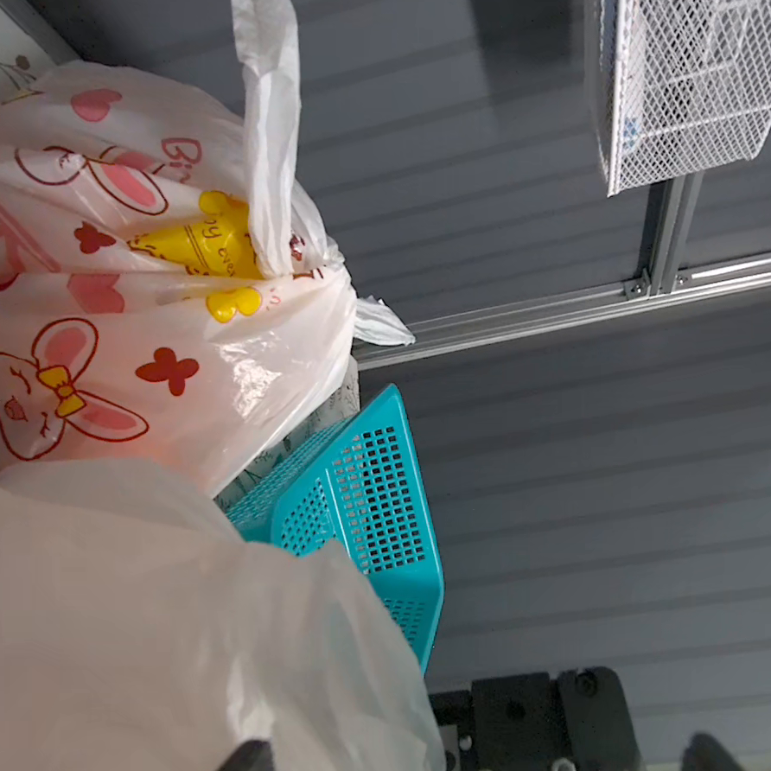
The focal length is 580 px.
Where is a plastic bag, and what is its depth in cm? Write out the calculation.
Pixel: (125, 277)
Edges: (44, 77), (264, 449)
Apparent size = sqrt((264 - 44)^2 + (449 - 77)^2) = 432 px
True size: about 22.4 cm
Distance from the camera = focal length * true size / apparent size = 580 * 22.4 / 432 = 30.1 cm
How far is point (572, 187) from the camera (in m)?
0.63
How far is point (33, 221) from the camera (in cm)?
26.4
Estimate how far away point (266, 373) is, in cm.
30.8
